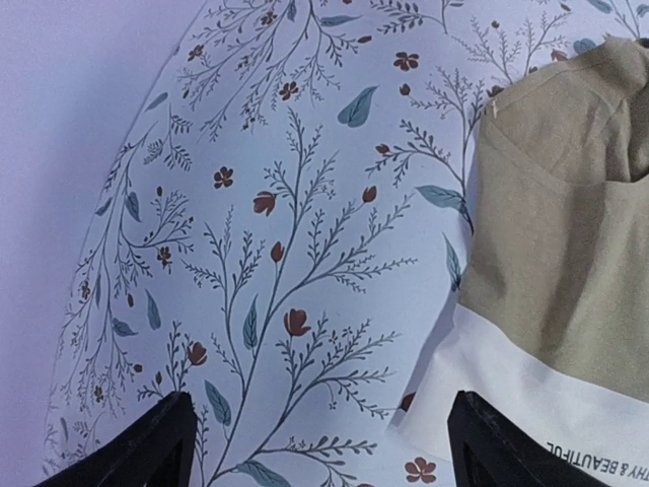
From the camera's point of view, is the point at x=81, y=234 or the point at x=483, y=245 farther away?
the point at x=81, y=234
From the camera's point of view, is the point at x=313, y=426 or the point at x=49, y=391 farther away?
the point at x=49, y=391
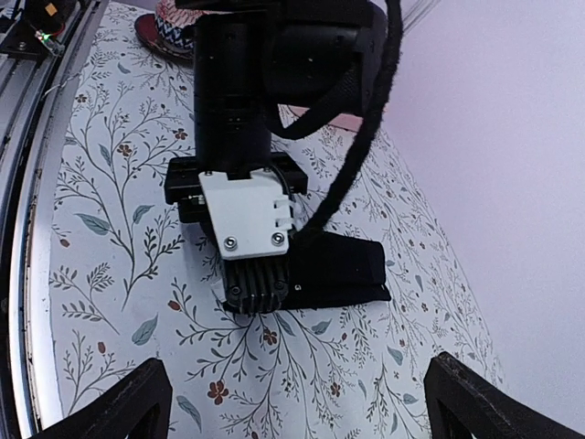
From the camera's point of view, is the point at x=296, y=390 or the point at x=159, y=411 farther away?
the point at x=296, y=390
From the camera's point of view, is the point at x=127, y=73 or the point at x=192, y=69 farther away?
the point at x=192, y=69
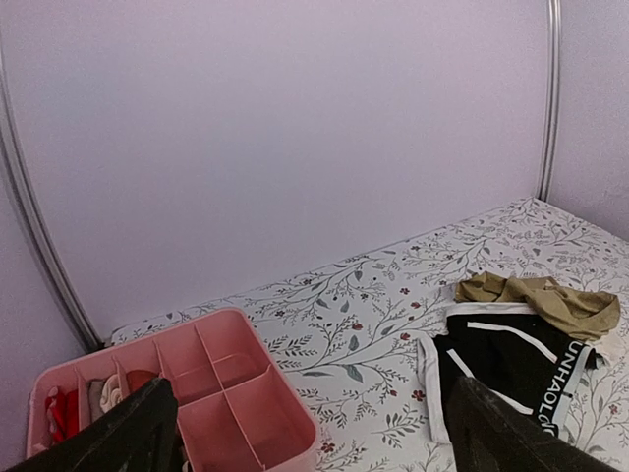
From the camera's point of view, is the point at x=336, y=100 or the point at x=277, y=427 farther away?
the point at x=336, y=100
From the camera's point of view, is the point at x=68, y=383 or the point at x=460, y=15 farther away?
the point at x=460, y=15
